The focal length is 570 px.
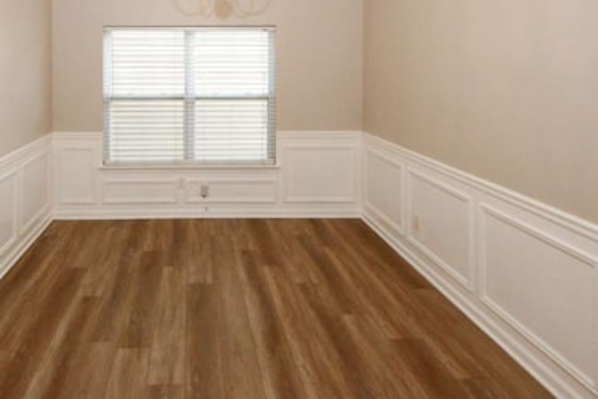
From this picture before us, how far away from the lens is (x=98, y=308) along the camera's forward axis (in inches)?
142

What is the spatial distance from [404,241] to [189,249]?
72.2 inches

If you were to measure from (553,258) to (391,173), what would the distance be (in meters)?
2.39

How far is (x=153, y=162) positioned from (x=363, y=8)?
2689 mm

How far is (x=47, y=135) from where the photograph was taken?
535cm

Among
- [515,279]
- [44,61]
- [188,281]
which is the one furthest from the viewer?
[44,61]

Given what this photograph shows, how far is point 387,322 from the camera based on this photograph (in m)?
3.66

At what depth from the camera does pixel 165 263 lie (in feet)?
14.9

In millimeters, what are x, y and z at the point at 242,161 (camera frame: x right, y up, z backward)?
(-605, 411, -5996)

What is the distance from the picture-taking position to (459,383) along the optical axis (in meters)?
3.00

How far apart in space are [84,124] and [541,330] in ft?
14.6

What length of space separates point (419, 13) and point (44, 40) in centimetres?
341

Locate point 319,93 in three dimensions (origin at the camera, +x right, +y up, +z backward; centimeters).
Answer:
(20, 111, -596)

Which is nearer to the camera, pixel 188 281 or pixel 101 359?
pixel 101 359

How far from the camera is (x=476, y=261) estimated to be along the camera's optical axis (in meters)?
3.74

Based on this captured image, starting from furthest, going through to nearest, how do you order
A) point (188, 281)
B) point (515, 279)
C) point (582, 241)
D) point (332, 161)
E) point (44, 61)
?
point (332, 161)
point (44, 61)
point (188, 281)
point (515, 279)
point (582, 241)

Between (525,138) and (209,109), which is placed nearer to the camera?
(525,138)

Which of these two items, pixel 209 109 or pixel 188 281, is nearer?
pixel 188 281

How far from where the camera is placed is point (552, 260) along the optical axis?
2988mm

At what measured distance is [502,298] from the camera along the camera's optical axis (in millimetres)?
3454

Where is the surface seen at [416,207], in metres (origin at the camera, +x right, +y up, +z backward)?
(0.91, -0.05, -4.74)

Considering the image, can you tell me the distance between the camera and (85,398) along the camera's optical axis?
8.59 feet

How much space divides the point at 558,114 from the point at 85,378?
2631 millimetres
